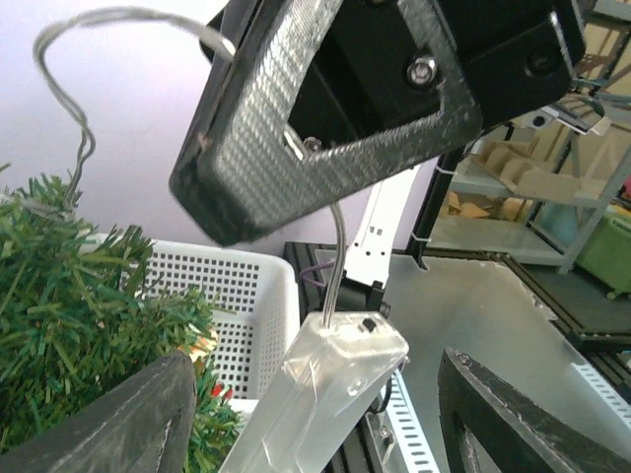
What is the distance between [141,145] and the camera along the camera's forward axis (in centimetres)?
67.1

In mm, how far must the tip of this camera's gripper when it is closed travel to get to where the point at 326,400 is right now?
9

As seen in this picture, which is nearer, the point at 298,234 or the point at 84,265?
the point at 84,265

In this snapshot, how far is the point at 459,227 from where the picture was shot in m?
2.940

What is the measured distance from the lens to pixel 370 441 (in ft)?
1.540

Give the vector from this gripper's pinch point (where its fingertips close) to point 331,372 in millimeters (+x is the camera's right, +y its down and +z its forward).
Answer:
(3, 1, 1)

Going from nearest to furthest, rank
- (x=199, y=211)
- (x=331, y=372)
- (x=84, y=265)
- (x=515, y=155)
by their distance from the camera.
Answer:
(x=199, y=211) < (x=331, y=372) < (x=84, y=265) < (x=515, y=155)

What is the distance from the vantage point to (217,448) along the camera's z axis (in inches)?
8.73

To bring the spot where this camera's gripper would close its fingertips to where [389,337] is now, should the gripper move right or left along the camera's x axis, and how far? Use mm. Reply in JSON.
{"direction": "right", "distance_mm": 19}

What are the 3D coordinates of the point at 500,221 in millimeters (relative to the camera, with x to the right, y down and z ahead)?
(1524, -149, 3201)

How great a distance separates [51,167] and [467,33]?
0.755m

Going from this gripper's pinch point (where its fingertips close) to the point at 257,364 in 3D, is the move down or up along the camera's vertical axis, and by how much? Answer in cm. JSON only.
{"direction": "down", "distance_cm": 13.5}

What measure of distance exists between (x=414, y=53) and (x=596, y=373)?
78.3 cm

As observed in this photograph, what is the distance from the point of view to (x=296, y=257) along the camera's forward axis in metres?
0.786

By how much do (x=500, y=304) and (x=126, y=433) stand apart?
838mm

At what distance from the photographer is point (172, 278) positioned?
22.44 inches

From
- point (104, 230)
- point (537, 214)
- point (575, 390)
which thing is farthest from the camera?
point (537, 214)

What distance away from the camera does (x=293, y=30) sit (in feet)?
0.230

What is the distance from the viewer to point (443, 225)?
2.909 metres

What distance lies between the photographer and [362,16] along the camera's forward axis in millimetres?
91

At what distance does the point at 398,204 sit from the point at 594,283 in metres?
3.027

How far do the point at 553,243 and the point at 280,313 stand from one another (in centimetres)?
304.3

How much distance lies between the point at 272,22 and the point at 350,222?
30.25 inches

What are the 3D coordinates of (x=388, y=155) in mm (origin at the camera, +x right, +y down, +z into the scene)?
(15, -18, 83)

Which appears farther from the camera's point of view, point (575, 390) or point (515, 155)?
point (515, 155)

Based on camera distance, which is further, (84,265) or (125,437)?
(84,265)

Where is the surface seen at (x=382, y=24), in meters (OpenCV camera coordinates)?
(0.015, -0.051, 0.090)
